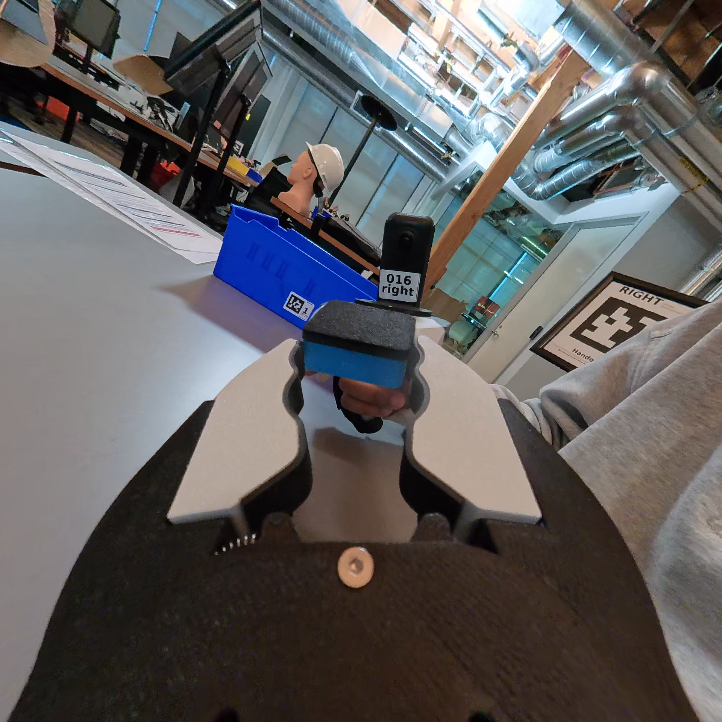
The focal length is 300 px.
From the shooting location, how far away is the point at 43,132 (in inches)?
117.57

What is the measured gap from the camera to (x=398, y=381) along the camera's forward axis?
138 mm

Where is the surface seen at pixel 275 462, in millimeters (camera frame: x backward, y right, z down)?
(-72, -20, 24)

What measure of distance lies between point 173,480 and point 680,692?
9.2 centimetres

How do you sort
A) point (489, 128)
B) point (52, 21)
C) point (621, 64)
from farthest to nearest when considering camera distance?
point (489, 128) → point (621, 64) → point (52, 21)

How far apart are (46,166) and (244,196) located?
4.12m

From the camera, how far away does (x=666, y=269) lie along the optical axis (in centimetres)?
259.1

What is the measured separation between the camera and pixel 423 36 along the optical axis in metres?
3.48

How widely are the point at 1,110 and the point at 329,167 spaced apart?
2572 mm

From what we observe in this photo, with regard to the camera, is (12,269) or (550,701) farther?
(12,269)

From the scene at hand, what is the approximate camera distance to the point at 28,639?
3.85 inches

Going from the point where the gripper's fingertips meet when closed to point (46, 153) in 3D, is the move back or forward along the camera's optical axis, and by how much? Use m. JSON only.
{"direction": "forward", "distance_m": 0.313}

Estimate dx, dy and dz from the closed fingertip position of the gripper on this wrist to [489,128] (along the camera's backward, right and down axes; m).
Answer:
(-3.242, 1.437, -2.586)

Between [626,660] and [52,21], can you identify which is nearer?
[626,660]

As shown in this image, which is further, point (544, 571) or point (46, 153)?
point (46, 153)

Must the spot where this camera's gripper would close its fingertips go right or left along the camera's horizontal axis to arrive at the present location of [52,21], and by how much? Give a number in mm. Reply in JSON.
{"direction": "left", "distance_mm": 249}

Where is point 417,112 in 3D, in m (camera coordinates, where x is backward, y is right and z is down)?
(-4.325, 0.813, -3.551)

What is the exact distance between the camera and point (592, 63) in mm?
2032

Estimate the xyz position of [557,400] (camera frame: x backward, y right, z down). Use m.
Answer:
(-0.384, 0.250, 0.050)

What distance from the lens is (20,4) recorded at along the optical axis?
219 millimetres

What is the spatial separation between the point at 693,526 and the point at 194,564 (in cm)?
29.8

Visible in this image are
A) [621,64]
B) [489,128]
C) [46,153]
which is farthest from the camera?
[489,128]

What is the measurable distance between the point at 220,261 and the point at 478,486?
0.47m

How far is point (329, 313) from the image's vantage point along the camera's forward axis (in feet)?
0.49

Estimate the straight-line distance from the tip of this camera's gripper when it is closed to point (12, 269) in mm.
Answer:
277

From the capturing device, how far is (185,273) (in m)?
0.39

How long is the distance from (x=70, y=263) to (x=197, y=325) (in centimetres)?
11.4
